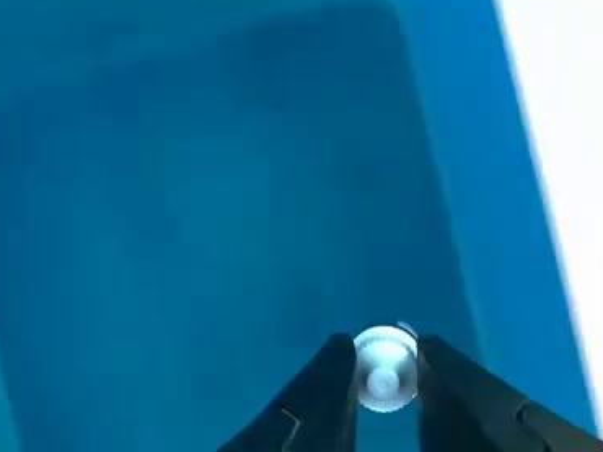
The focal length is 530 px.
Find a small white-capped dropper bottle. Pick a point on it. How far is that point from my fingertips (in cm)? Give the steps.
Where the fingertips would meet: at (395, 365), depth ~ 10.9 cm
Small white-capped dropper bottle: at (385, 369), depth ~ 10.0 cm
Ahead = object depth - fingertip depth = 10.0 - 10.9 = -0.9 cm
Right of the fingertips ~ -0.3 cm
Down from the fingertips ~ -0.1 cm
Distance = sqrt(ahead**2 + right**2 + down**2) = sqrt((-0.9)**2 + (-0.3)**2 + (-0.1)**2) = 1.0 cm
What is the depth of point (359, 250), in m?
0.178
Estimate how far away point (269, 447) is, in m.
0.063
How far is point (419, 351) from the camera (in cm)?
9.7
